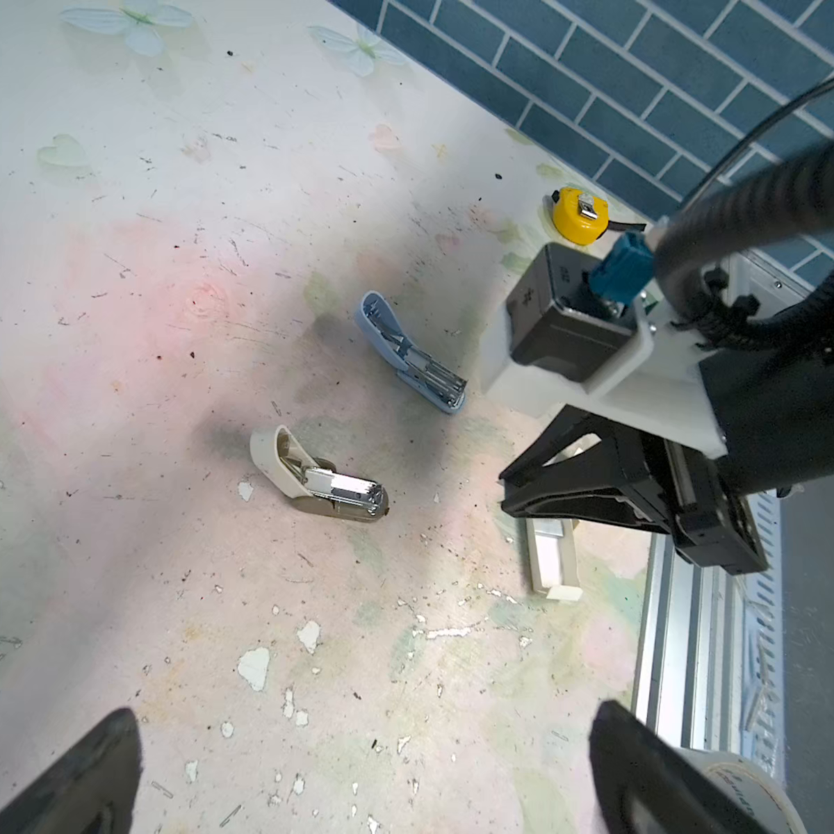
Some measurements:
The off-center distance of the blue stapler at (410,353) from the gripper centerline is 4 cm to the right.
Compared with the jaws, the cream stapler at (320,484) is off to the left.
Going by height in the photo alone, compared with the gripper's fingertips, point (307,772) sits lower.
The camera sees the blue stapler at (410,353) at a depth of 37 cm.
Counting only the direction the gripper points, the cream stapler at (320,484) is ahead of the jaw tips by 20 cm.
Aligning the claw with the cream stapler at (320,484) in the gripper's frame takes 2 cm to the left and 6 cm down.
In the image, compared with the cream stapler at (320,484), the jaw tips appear lower.
